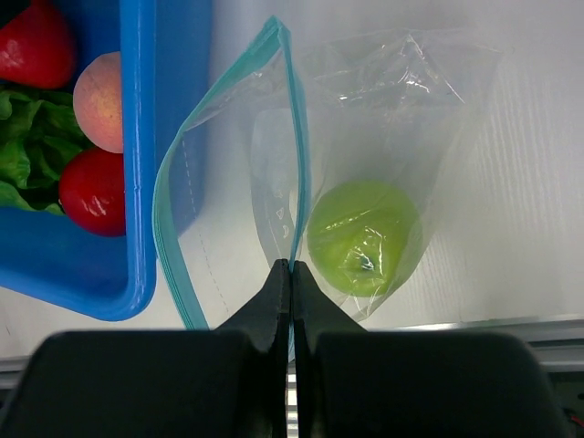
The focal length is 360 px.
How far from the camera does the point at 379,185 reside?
0.267 meters

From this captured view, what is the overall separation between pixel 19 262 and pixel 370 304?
27.9cm

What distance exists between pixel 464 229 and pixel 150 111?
237 millimetres

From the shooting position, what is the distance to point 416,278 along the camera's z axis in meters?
0.301

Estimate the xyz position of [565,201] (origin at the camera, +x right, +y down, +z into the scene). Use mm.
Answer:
(194, -16, 254)

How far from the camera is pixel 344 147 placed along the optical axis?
0.285 metres

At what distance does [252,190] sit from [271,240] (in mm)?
49

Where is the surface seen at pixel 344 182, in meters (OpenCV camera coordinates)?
(0.040, -0.033, 0.293)

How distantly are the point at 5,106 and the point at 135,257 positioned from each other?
0.545 ft

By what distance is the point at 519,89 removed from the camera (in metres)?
0.242

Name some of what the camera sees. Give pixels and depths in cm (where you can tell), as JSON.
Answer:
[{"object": "blue tray", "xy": [141, 137], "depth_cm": 19.2}, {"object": "zip-top bag", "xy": [401, 109], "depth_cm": 26.6}, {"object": "light teal zipper", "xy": [164, 210]}, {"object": "single green apple", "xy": [364, 237], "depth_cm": 23.6}]

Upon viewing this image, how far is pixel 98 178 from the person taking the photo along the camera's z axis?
0.275 meters

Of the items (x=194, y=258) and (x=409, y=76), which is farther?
(x=194, y=258)

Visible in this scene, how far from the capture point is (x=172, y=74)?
21.5 centimetres

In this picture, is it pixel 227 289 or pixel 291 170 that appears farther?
pixel 227 289

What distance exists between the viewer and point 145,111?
18.8 cm

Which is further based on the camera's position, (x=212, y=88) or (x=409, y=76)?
(x=212, y=88)

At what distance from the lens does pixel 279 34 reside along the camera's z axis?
0.876 ft
